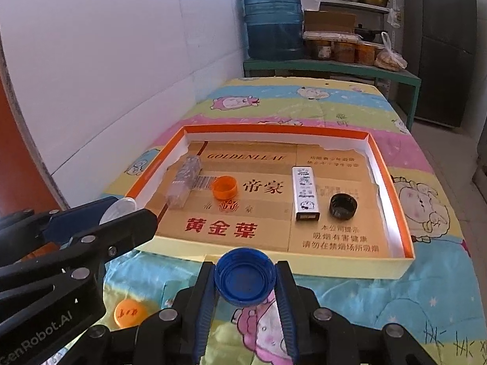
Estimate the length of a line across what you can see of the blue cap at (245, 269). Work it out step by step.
True size: about 3.0 cm
Endpoints: (245, 247), (245, 306)
Apparent size = 306 - 247 = 59 px
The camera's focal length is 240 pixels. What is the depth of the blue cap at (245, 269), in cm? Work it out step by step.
Depth = focal length * true size / apparent size = 240 * 3.0 / 59 = 12.2 cm
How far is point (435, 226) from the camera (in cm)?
22.1
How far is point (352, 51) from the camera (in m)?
0.84
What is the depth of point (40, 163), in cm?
21.8
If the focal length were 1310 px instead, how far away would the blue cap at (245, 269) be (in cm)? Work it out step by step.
Depth = focal length * true size / apparent size = 1310 * 3.0 / 59 = 66.6 cm
